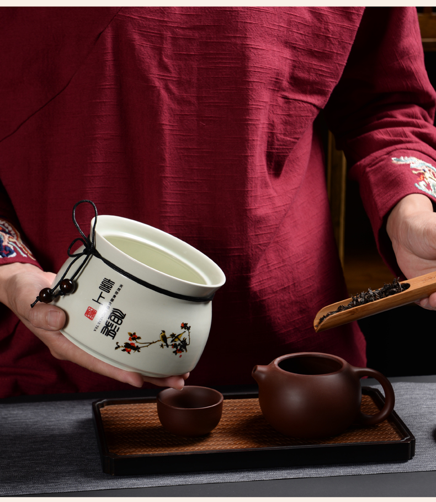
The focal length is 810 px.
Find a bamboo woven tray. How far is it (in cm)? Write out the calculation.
Position in the image: (236, 440)
Opposite edges: (97, 438), (413, 440)
Size in the image = √((413 − 97)² + (440 − 438)²) = 316 px
Real size ≈ 30.1 cm
Depth = focal length × real size ÷ size in the image = 810 × 30.1 ÷ 316 = 77.2 cm
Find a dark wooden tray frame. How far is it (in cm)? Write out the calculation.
Position in the image: (251, 455)
Opposite edges: (99, 450), (414, 446)
Size in the image = √((414 − 99)² + (450 − 446)²) = 315 px
Real size ≈ 29.3 cm
Depth = focal length × real size ÷ size in the image = 810 × 29.3 ÷ 315 = 75.3 cm
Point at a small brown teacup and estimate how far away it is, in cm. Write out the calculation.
Position in the image: (190, 410)
Opposite edges: (157, 411), (222, 409)
Size in the image = √((222 − 157)² + (411 − 409)²) = 65 px
Real size ≈ 6.3 cm
Depth = focal length × real size ÷ size in the image = 810 × 6.3 ÷ 65 = 78.5 cm
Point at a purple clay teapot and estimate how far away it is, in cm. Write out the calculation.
Position in the image: (315, 395)
Opposite edges: (259, 389), (394, 401)
Size in the image = √((394 − 259)² + (401 − 389)²) = 136 px
Real size ≈ 12.9 cm
Depth = focal length × real size ÷ size in the image = 810 × 12.9 ÷ 136 = 76.8 cm
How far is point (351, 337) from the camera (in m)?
1.065
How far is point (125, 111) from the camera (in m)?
0.893
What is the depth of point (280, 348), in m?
0.989
